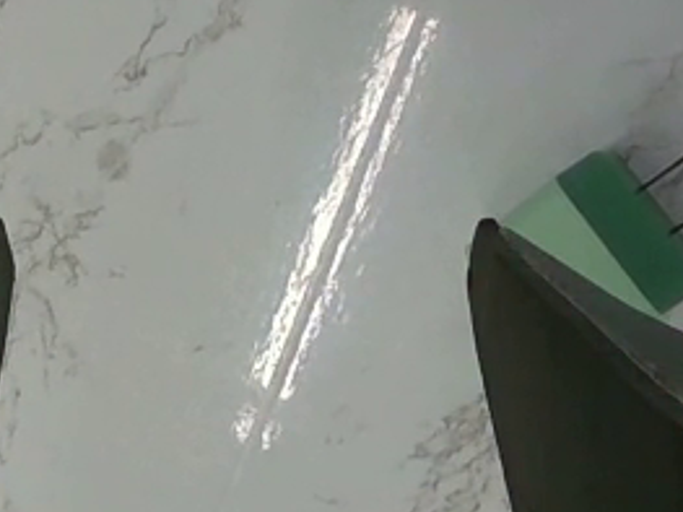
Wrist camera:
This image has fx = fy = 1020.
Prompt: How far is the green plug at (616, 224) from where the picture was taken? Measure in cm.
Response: Looks like 25.3 cm.

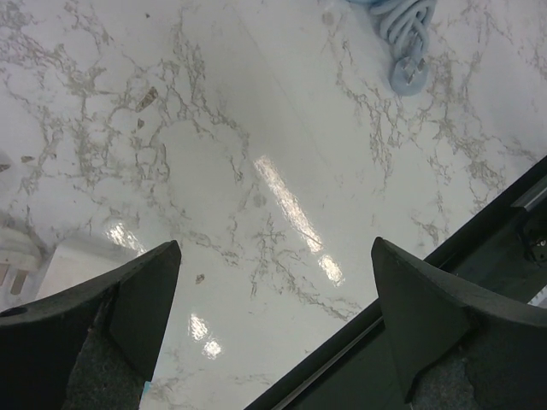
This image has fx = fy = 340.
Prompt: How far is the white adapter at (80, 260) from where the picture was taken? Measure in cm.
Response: Looks like 25.6 cm.

